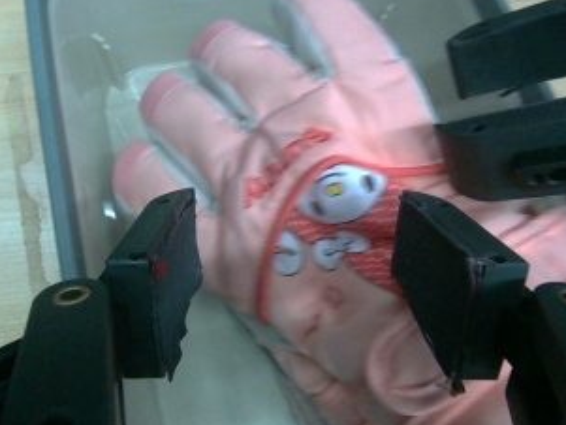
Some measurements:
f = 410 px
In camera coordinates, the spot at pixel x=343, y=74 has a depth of 0.13 meters.
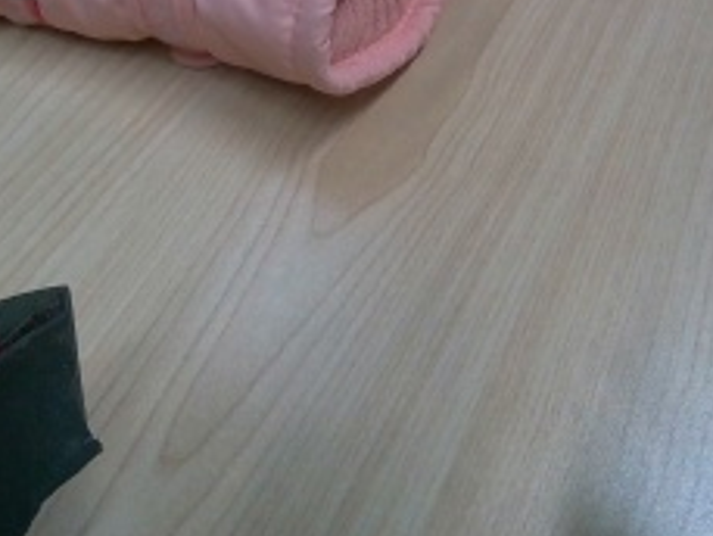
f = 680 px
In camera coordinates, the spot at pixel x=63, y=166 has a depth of 0.17 meters.
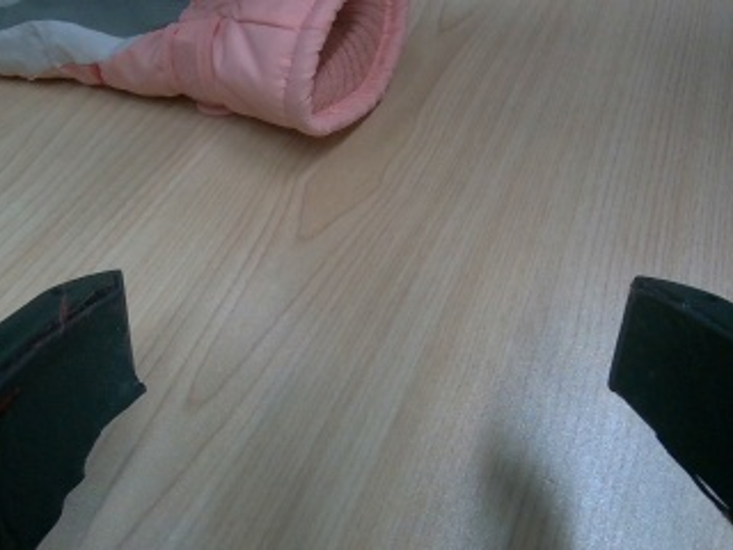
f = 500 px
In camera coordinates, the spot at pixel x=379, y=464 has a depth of 0.11 meters.
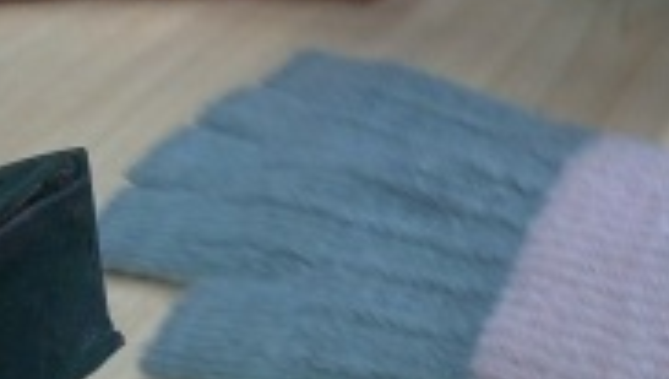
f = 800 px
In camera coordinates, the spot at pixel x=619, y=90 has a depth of 0.22 meters.
